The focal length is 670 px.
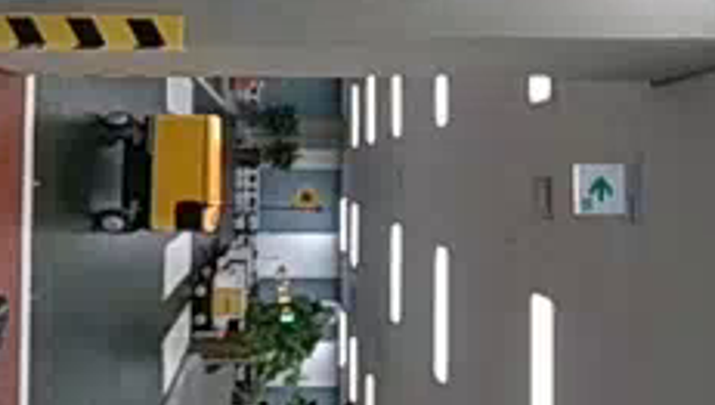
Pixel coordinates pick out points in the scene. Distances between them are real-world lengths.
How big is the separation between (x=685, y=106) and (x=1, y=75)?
274.1 cm

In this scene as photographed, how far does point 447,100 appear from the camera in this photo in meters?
6.428

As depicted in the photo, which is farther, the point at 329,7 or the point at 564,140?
the point at 564,140

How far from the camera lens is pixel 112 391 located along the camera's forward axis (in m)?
4.658

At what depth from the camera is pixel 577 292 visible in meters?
3.839

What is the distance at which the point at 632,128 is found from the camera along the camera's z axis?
3198mm

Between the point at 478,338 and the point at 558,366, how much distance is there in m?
1.587

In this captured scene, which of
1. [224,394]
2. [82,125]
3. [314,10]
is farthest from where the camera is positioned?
[224,394]

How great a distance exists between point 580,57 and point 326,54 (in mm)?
895

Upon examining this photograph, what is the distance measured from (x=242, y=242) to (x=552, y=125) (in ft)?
27.186

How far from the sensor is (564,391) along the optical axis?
158.87 inches

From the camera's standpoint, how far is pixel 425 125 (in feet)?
24.053

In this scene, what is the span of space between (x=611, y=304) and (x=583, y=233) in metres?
0.422

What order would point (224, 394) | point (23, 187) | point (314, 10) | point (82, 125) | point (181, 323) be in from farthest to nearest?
1. point (224, 394)
2. point (181, 323)
3. point (82, 125)
4. point (23, 187)
5. point (314, 10)

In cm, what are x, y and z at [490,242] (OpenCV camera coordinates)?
(98.0, 29.0, 529.1)

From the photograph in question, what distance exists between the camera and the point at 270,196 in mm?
11594

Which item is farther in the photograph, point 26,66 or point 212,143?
point 212,143

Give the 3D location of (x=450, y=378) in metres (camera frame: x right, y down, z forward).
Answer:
(0.824, 1.614, 6.543)

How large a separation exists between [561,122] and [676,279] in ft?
4.176

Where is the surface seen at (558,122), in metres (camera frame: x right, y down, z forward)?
(1.136, -0.471, 3.996)

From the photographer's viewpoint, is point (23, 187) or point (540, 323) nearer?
point (23, 187)

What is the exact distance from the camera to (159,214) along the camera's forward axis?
399.1cm

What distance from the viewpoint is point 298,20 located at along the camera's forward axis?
202.8 cm
